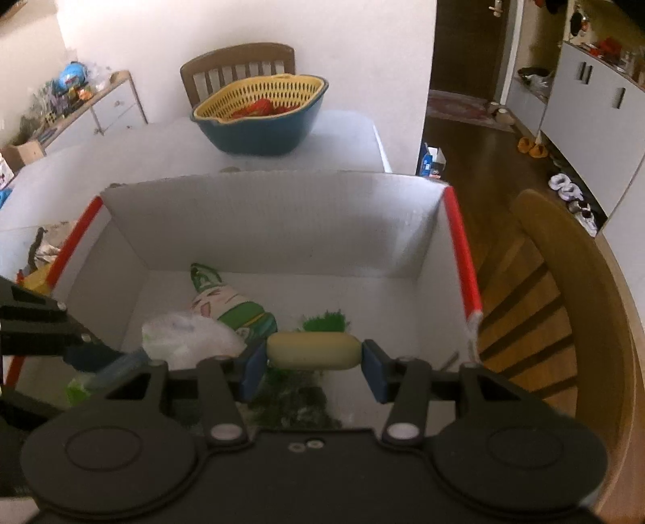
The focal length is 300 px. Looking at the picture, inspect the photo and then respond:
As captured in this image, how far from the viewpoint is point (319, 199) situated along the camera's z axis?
0.202m

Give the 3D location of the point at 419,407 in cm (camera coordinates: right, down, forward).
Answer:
(2.6, 3.3, 6.6)

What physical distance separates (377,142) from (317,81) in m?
0.136

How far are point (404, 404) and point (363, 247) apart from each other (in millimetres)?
177

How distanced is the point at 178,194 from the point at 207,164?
0.740 ft

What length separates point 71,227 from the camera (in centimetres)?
29.8

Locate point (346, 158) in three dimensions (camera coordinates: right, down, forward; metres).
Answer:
(0.041, -0.157, 0.380)

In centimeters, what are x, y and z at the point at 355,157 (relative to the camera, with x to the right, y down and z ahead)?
(5.2, -16.0, 38.1)

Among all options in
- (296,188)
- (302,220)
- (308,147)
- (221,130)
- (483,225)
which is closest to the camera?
(296,188)

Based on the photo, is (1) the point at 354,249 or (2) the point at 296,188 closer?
(2) the point at 296,188

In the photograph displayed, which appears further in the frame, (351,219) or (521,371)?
(521,371)

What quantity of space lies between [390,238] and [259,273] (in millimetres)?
123

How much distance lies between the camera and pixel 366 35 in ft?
2.763

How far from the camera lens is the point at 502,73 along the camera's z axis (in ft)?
6.141

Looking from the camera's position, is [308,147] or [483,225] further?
[483,225]

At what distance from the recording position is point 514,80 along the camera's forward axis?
5.876 feet

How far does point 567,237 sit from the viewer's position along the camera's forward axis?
10.60 inches

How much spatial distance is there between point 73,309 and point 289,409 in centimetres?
18.4

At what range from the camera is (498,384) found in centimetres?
7.0

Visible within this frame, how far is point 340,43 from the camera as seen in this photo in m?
0.881

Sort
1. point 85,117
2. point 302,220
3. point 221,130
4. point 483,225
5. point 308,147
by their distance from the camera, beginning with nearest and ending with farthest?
1. point 302,220
2. point 221,130
3. point 308,147
4. point 85,117
5. point 483,225

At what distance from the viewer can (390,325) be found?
9.38 inches

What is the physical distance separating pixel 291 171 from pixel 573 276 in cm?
33.6
